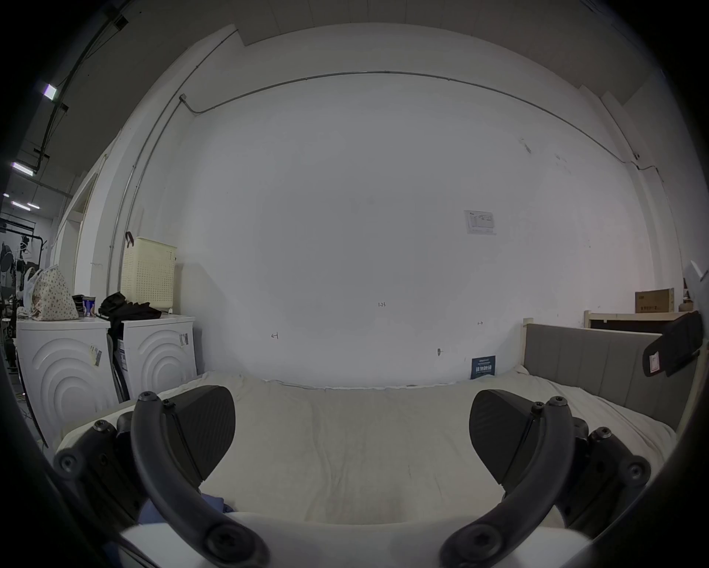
[request] Give me the range from the camera to the spot at pixel (331, 447). Give it in centimetres. Digits only.
[reply] 52.6
[request] Tell me whether the spot at pixel (228, 147) is closer to the camera than the spot at pixel (421, 263). Return a boolean.
[reply] false
[request] does the spot at pixel (369, 361) sit further than 270 cm away from the lens
Return a boolean.
[reply] false
